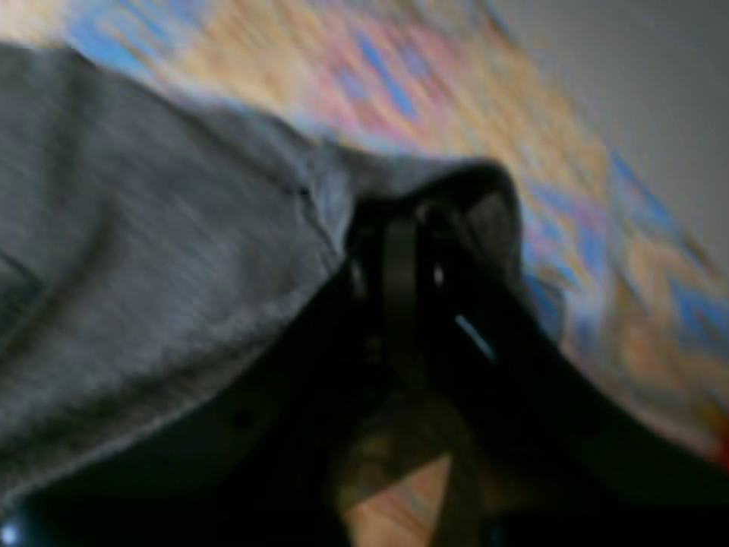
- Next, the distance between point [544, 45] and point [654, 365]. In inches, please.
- roughly 7.4 in
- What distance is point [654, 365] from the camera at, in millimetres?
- 157 mm or so.
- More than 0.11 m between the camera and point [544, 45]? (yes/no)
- yes
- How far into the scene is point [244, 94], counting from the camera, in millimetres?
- Close to 244 mm.
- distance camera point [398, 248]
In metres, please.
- About 0.090 m.
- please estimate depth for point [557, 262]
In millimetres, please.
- Maybe 179 mm.
